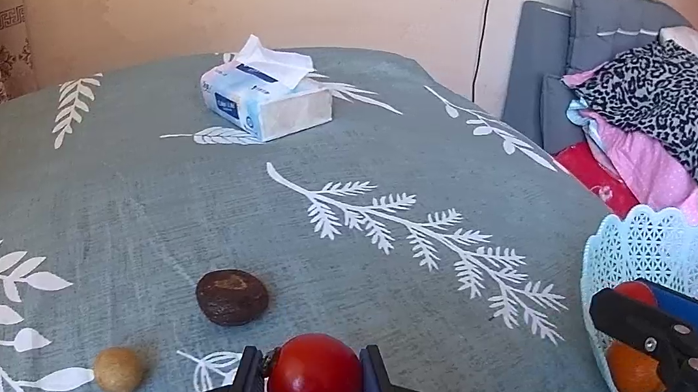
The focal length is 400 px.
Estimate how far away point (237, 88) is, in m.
0.383
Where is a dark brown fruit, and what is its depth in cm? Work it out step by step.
Pixel: (232, 297)
Endpoints: (196, 297), (270, 297)
Size in pixels = 270 - 196 = 74 px
Actual size ≈ 4.2 cm
Depth = focal length × actual size / size in pixels = 400 × 4.2 / 74 = 22.7 cm
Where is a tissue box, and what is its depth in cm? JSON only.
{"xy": [267, 99], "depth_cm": 35.8}
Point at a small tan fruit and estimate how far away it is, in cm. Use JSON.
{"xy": [118, 370], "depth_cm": 18.0}
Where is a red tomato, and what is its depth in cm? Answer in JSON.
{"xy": [314, 379], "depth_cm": 10.5}
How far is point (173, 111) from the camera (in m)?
0.431
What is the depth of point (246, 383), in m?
0.099
